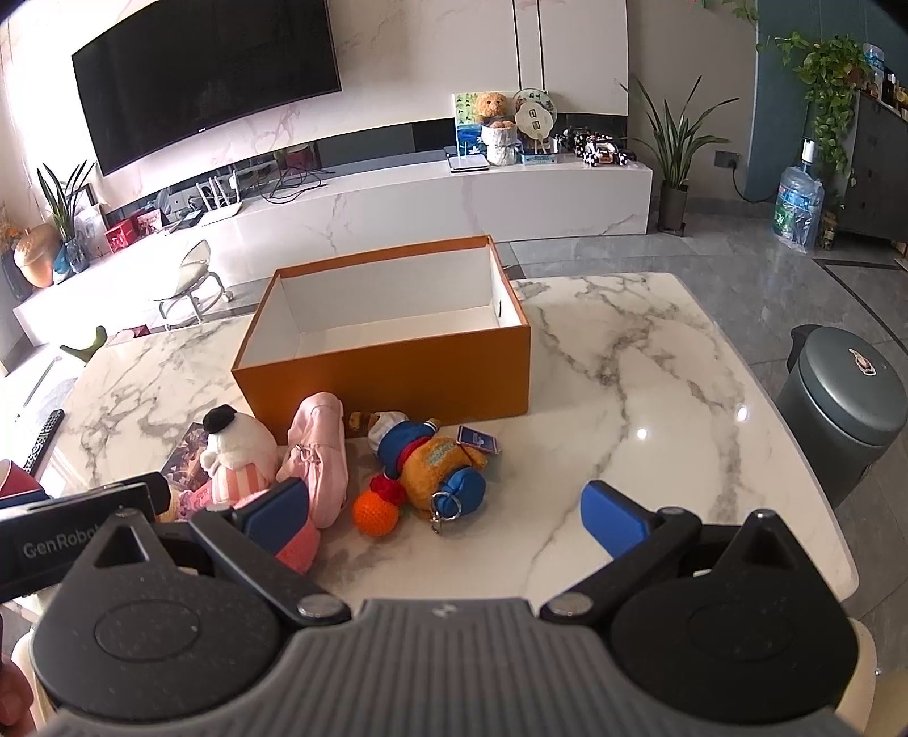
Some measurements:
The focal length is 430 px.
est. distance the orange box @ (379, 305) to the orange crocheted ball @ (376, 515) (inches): 12.8
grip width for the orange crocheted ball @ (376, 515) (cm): 4.1
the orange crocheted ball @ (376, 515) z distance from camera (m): 0.347
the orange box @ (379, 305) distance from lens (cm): 58.4
